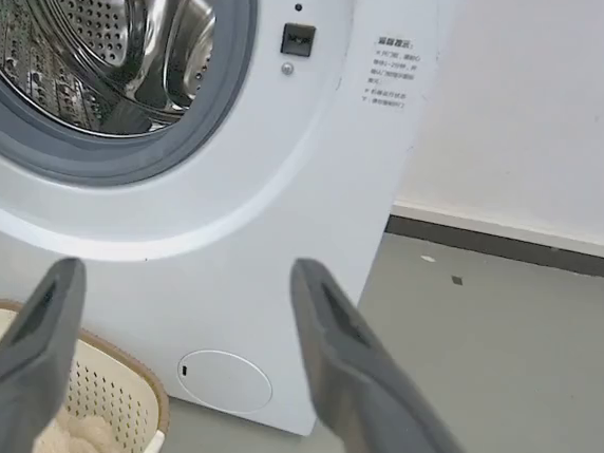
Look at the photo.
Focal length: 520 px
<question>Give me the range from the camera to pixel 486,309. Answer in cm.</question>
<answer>94.0 cm.</answer>
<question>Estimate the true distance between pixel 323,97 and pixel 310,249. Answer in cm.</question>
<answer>13.3 cm.</answer>
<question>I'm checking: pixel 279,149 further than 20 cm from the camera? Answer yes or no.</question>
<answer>Yes.</answer>
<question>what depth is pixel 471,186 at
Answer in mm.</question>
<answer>979 mm.</answer>
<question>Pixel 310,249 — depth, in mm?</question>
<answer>470 mm.</answer>
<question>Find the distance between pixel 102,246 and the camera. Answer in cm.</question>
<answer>51.4 cm.</answer>
